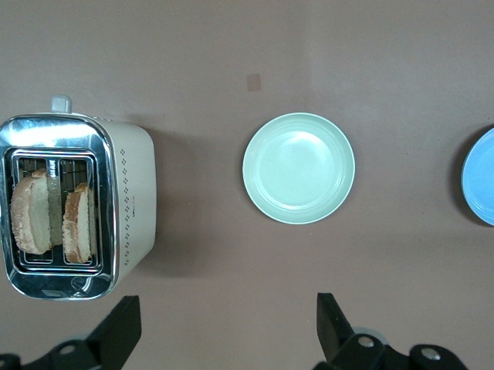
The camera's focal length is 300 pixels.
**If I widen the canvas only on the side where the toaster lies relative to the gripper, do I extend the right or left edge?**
Left

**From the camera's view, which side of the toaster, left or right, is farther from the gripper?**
Left

